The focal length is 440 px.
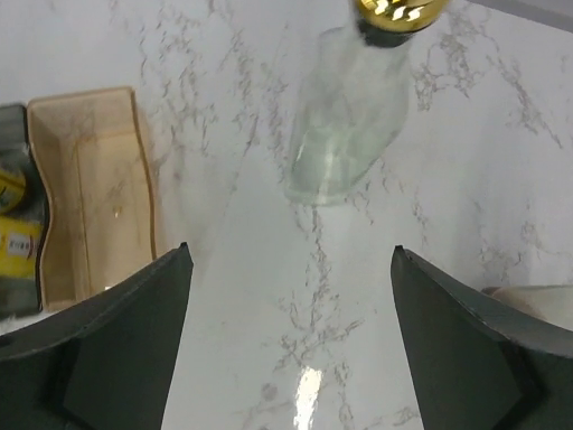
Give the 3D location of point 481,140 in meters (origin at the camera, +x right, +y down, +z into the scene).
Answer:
(0.189, -0.072, 0.415)

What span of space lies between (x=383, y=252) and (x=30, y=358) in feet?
1.149

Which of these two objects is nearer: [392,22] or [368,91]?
[392,22]

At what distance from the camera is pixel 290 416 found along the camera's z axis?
0.362 meters

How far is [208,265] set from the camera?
38.0 cm

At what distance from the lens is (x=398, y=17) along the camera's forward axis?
14.3 cm

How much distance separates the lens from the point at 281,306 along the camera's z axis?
1.237ft

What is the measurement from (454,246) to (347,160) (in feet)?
0.605

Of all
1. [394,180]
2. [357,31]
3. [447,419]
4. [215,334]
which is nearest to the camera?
[447,419]

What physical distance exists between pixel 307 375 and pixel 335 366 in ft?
0.081

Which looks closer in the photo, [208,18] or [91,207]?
[91,207]

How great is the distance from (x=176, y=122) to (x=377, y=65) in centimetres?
26.5

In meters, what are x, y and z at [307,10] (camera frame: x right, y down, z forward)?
(0.021, -0.206, 0.431)

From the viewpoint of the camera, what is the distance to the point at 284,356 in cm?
37.0

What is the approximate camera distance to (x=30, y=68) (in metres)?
0.405

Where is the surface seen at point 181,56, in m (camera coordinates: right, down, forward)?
(-0.100, -0.152, 0.415)

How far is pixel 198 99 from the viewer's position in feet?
1.339

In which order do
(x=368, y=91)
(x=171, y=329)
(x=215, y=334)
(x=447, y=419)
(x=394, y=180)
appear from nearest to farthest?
1. (x=447, y=419)
2. (x=171, y=329)
3. (x=368, y=91)
4. (x=215, y=334)
5. (x=394, y=180)

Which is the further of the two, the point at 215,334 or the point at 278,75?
the point at 278,75

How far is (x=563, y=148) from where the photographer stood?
418mm

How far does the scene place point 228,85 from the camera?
412 millimetres

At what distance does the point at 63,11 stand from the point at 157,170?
188 mm

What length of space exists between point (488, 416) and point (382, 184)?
13.28 inches
